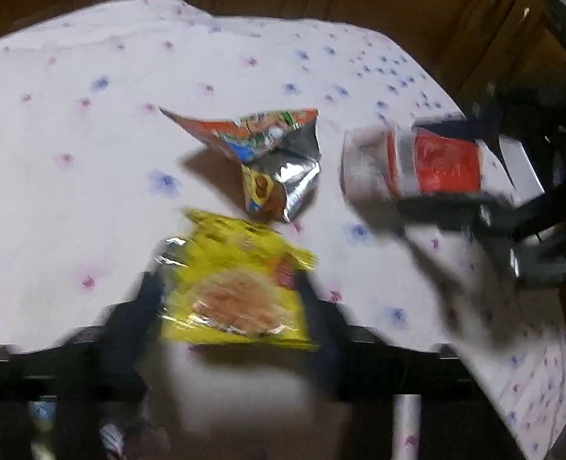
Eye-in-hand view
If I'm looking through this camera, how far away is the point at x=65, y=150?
13.7 centimetres
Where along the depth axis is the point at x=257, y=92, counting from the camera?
19.4 centimetres
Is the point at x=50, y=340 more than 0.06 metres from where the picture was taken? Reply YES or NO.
YES
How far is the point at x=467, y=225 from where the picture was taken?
13.5 centimetres
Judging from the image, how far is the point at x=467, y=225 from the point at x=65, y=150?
22.2 centimetres
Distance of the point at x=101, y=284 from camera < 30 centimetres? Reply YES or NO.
YES
